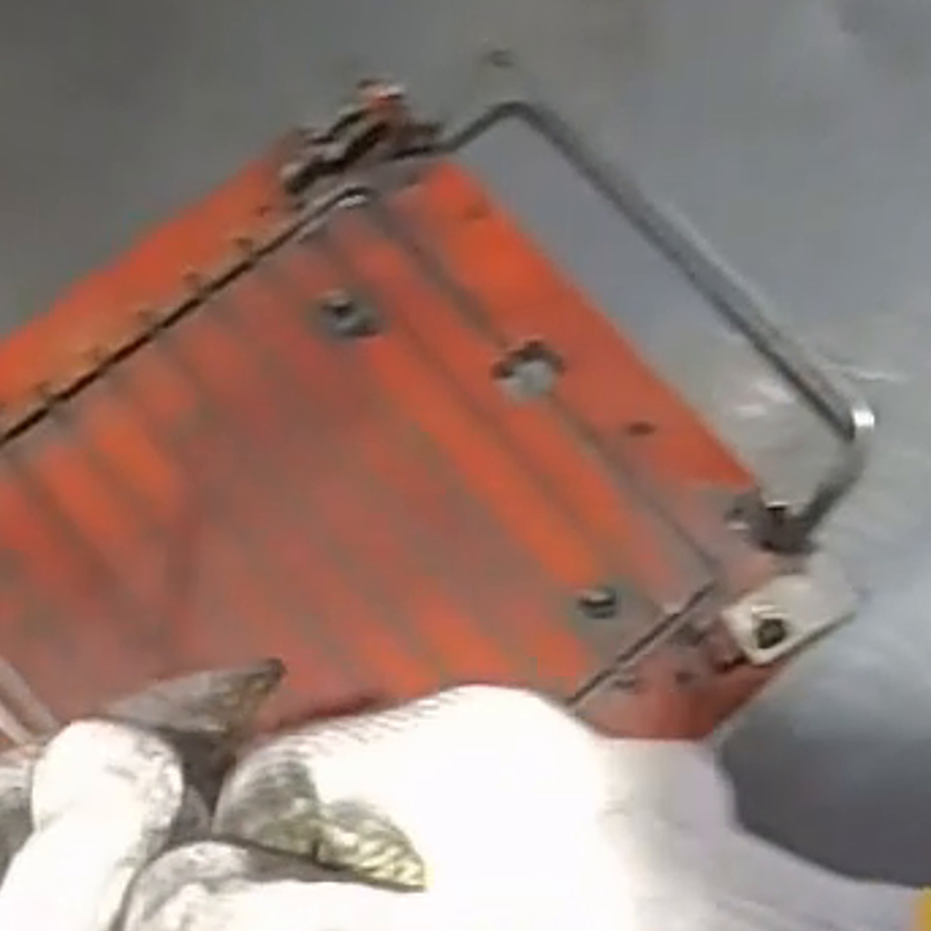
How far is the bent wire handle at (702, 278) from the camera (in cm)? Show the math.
Edge pixels: (501, 100), (838, 506)
Physical size ≈ 17.0 cm
Apparent size = √((838 − 501)² + (506 − 100)²) = 528 px
Focal length ≈ 1540 px
Depth = focal length × physical size ÷ apparent size = 1540 × 17.0 ÷ 528 = 49.6 cm
